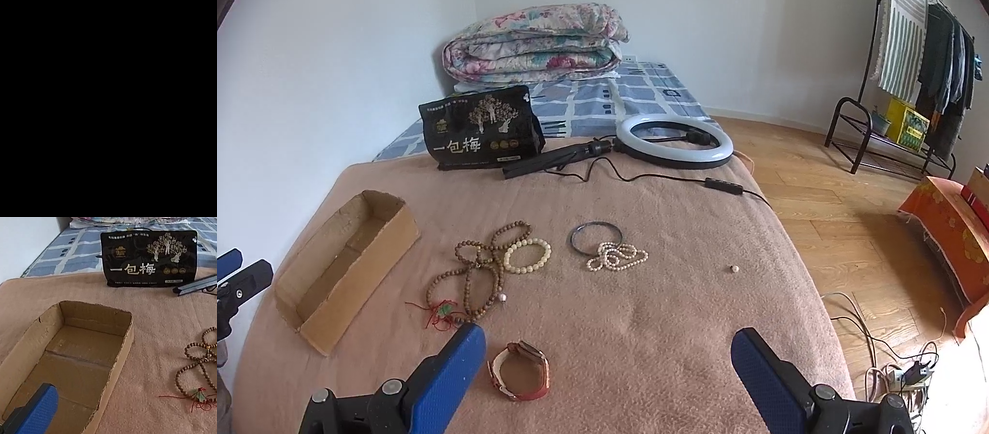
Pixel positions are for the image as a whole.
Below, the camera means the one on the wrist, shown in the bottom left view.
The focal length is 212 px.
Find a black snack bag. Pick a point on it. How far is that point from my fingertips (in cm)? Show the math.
Where the fingertips would meet: pixel (140, 381), depth ≈ 13.1 cm
Black snack bag: pixel (148, 258), depth ≈ 50.3 cm
Ahead = object depth - fingertip depth = 50.3 - 13.1 = 37.2 cm
Right of the fingertips ≈ 1.9 cm
Down from the fingertips ≈ -20.3 cm
Distance = sqrt(ahead^2 + right^2 + down^2) = sqrt(37.2^2 + 1.9^2 + (-20.3)^2) = 42.4 cm
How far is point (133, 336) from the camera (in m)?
0.387
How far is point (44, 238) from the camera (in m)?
0.881
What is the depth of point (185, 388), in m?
0.325
